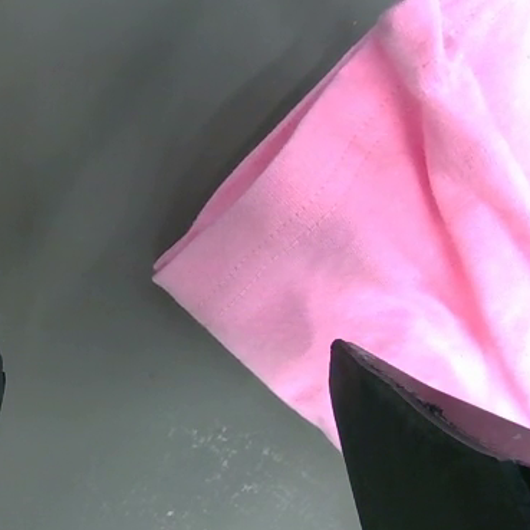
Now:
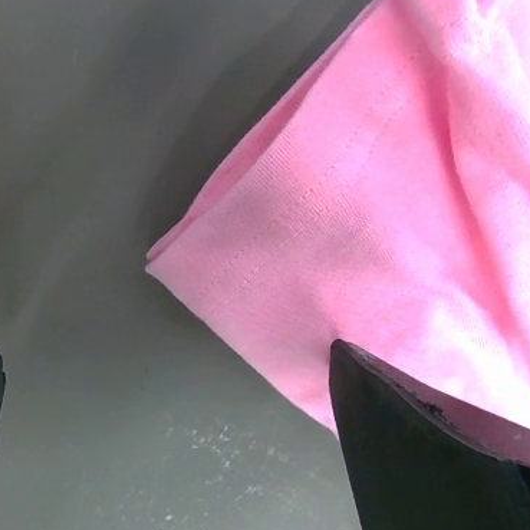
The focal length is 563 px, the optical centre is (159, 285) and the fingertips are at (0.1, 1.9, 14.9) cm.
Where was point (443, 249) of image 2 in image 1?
[421, 262]
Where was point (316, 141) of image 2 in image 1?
[308, 164]
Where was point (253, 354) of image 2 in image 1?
[251, 358]
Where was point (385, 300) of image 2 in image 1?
[371, 309]
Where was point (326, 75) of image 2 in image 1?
[317, 106]
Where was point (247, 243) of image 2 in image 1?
[246, 255]
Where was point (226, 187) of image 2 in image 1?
[227, 204]
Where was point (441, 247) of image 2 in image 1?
[420, 261]
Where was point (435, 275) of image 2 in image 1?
[416, 286]
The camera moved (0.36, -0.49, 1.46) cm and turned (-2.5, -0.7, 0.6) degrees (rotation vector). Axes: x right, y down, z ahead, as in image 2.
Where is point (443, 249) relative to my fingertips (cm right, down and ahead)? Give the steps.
Same point in image 1: (421, 262)
Lens distortion: small, but the parallax is too slight for a reliable depth
Depth: about 14.9 cm
Right of the camera = (x - centre x) * depth / focal length = (443 - 159) * 14.9 / 563 = 7.5 cm
Down from the camera = (y - centre y) * depth / focal length = (249 - 285) * 14.9 / 563 = -1.0 cm
Offset = (right, down, depth) - fingertips = (7.5, -1.0, 14.9) - (0.1, 1.9, 14.9) = (7.4, -2.9, 0.0) cm
Between the fingers? no
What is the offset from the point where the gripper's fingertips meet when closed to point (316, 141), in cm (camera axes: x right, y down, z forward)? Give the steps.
Same point in image 1: (308, 164)
Lens distortion: small
With the camera's turn undone = (308, 164) rotated by (2.5, 0.7, -0.6) degrees = (316, 136)
Shift in y = 136 - 141 = -5 px, too small to triangulate
Depth: about 13.9 cm
Right of the camera = (x - centre x) * depth / focal length = (316 - 159) * 13.9 / 563 = 3.9 cm
Down from the camera = (y - centre y) * depth / focal length = (141 - 285) * 13.9 / 563 = -3.6 cm
Offset = (right, down, depth) - fingertips = (3.9, -3.6, 13.9) - (0.1, 1.9, 14.9) = (3.8, -5.5, -1.0) cm
Between the fingers? no
